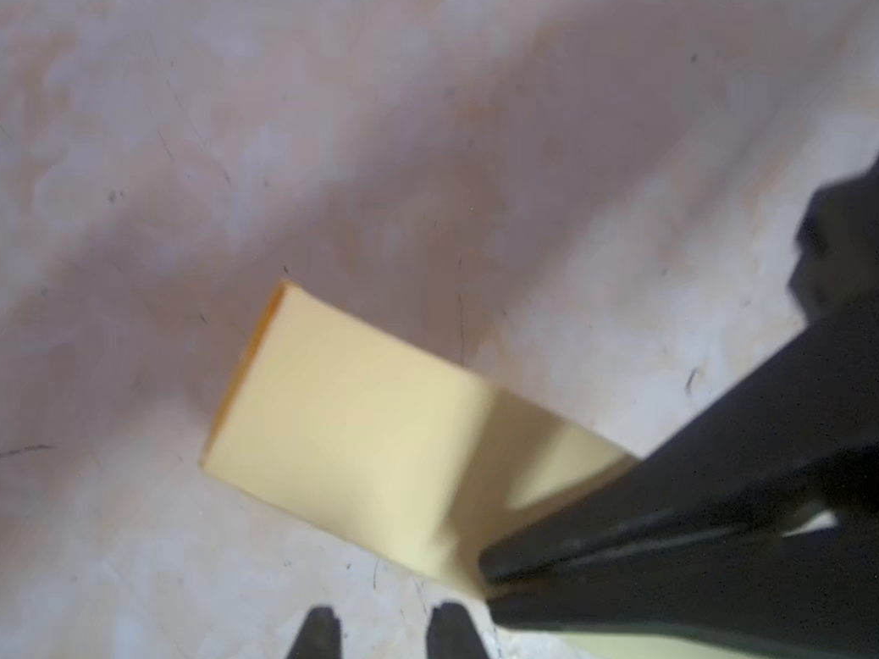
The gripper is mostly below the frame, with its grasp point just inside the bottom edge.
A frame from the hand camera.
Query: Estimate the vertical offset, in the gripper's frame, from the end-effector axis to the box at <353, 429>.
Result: 0.6 inches up
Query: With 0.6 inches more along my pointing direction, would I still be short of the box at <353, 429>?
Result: yes
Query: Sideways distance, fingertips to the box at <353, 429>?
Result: 0.2 inches left
